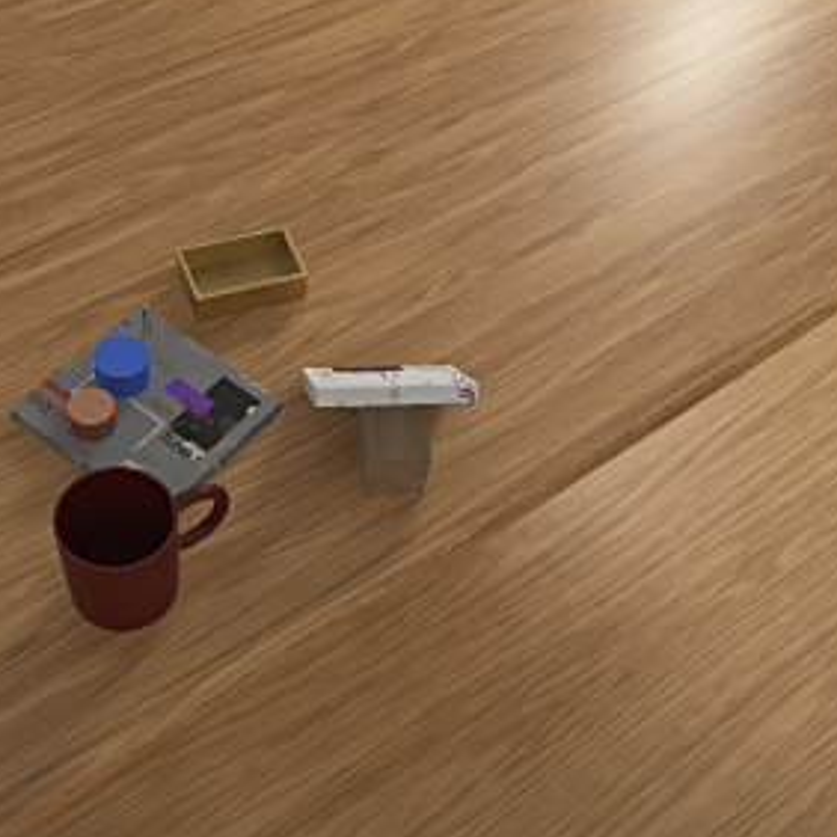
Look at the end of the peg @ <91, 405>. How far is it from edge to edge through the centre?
3.0 cm
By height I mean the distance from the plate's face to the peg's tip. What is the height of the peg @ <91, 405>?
2.0 cm
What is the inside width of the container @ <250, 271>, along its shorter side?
4.4 cm
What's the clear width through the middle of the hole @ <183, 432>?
1.8 cm
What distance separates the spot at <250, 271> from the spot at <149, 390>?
13.6 cm
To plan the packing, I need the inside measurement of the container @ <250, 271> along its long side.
7.7 cm
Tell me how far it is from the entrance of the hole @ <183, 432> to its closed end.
0.4 cm
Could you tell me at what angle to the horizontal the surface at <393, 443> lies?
2 deg
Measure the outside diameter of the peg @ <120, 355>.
3.6 cm
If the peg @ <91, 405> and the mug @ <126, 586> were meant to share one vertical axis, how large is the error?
11.8 cm
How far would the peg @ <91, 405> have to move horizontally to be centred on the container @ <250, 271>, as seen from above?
16.6 cm
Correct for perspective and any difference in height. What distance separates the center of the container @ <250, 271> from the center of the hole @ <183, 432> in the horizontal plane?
14.6 cm
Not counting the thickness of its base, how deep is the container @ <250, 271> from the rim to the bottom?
2.2 cm
